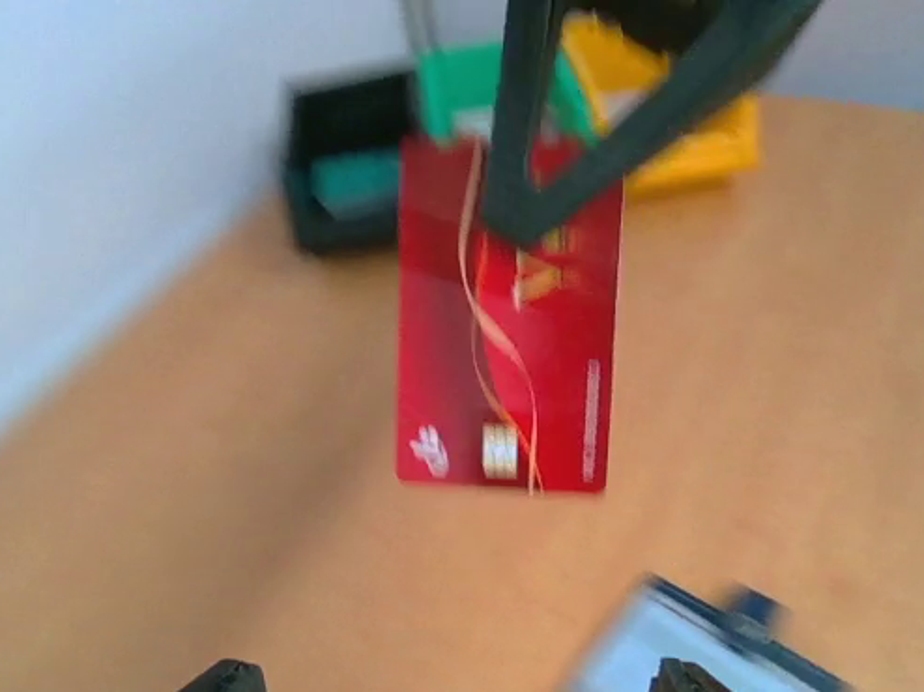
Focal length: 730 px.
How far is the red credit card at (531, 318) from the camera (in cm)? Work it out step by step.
Physical span ≈ 5.2 cm
Edge pixels: (401, 311), (614, 323)
Span in pixels = √((614 − 401)² + (323 − 311)²) = 213 px
Distance from the camera = focal length × physical span ÷ span in pixels = 730 × 5.2 ÷ 213 = 17.8 cm
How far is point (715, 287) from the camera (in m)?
0.511
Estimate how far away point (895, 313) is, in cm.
46.6
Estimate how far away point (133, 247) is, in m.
0.618
